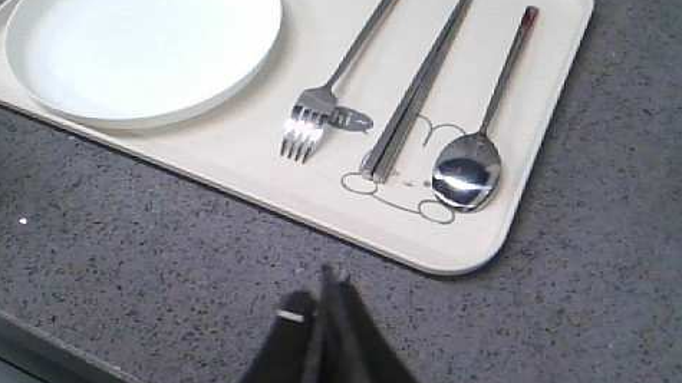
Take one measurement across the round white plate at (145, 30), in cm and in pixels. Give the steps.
Actual span ≈ 18.2 cm
Opposite edges: (6, 56), (280, 10)
Span in pixels = √((280 - 6)² + (56 - 10)²) = 278 px
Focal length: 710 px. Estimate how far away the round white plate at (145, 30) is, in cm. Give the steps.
Distance from the camera = focal length × actual span / span in pixels = 710 × 18.2 / 278 = 46.5 cm
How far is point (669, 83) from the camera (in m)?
0.448
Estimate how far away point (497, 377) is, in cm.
33.3
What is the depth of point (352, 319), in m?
0.100
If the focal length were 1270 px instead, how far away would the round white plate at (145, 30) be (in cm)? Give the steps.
Distance from the camera = focal length × actual span / span in pixels = 1270 × 18.2 / 278 = 83.1 cm
